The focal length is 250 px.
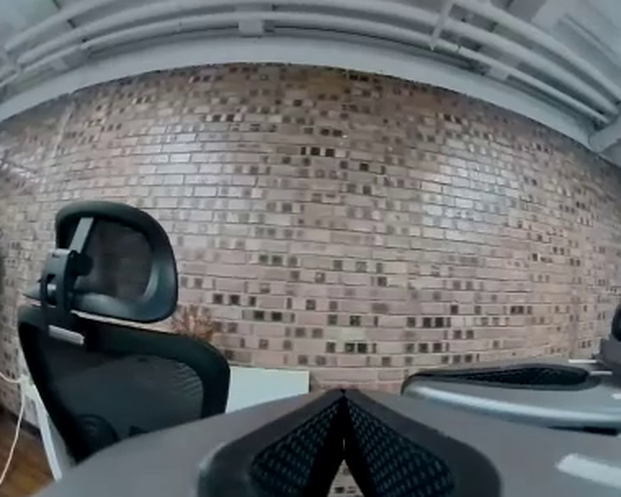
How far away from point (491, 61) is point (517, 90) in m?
0.47

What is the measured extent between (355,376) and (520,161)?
5.199 ft

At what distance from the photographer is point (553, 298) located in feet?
3.30

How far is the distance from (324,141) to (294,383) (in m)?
1.10

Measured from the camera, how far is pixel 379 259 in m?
1.07

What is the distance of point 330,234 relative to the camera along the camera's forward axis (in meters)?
1.09

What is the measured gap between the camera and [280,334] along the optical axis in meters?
1.02

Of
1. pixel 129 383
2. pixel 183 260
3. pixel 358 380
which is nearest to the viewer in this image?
pixel 129 383

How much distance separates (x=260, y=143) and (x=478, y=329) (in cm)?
141.5

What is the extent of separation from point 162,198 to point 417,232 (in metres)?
1.24

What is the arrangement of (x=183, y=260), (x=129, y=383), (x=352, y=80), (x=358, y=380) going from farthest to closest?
(x=352, y=80), (x=183, y=260), (x=358, y=380), (x=129, y=383)

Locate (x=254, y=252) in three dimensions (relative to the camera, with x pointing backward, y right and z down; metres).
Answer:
(-1.085, -0.249, 0.016)

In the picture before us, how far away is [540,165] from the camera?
1168mm

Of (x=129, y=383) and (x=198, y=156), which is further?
(x=198, y=156)

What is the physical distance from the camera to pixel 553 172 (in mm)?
1161

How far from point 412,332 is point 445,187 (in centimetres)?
75.1

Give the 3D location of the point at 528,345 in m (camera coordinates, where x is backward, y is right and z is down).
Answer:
(-0.963, 1.174, 0.515)

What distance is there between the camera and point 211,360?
34.8 centimetres

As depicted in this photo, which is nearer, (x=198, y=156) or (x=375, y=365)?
(x=375, y=365)

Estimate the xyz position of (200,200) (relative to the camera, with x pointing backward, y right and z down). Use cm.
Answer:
(-113.5, -52.3, -23.1)

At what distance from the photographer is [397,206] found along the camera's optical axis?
1.11m

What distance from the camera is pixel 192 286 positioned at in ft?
3.48

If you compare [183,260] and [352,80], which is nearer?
[183,260]
